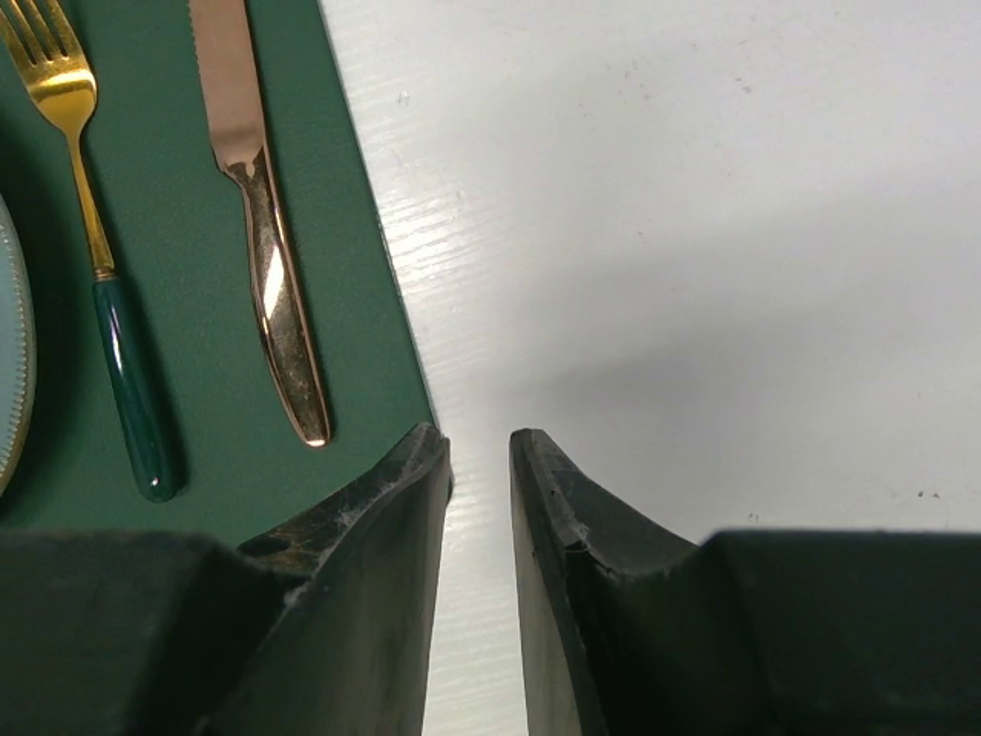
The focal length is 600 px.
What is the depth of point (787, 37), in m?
0.200
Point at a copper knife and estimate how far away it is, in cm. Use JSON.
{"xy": [239, 91], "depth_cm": 19.9}
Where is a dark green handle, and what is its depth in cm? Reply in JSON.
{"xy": [124, 344], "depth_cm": 20.8}
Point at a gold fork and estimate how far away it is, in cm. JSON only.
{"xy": [46, 49], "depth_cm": 19.9}
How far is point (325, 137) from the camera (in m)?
0.206
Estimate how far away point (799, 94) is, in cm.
20.3
